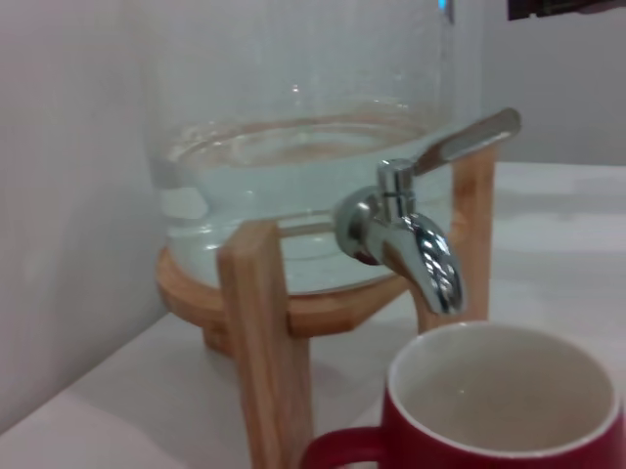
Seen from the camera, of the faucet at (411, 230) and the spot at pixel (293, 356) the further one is the spot at pixel (293, 356).
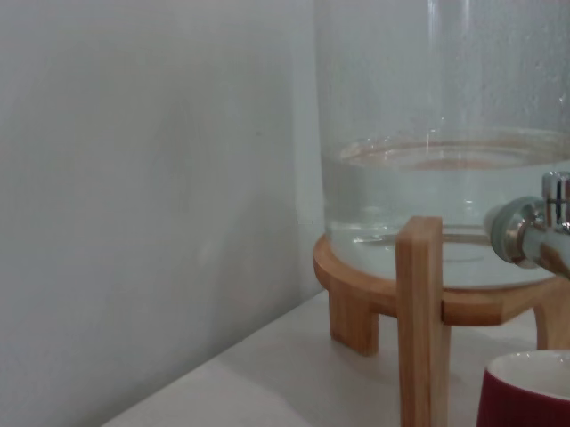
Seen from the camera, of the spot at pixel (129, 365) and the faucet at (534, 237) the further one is the spot at pixel (129, 365).
